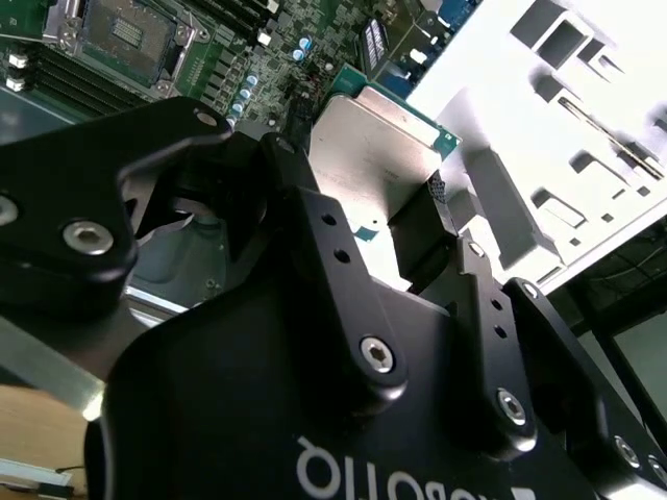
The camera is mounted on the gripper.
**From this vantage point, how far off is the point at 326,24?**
11.9 in from the camera.

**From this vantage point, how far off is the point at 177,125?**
3.9 in from the camera.

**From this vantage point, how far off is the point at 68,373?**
2.4 in from the camera.

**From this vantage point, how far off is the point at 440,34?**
7.9 in from the camera.

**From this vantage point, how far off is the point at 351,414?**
2.6 in from the camera.

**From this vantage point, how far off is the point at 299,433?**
2.4 in from the camera.

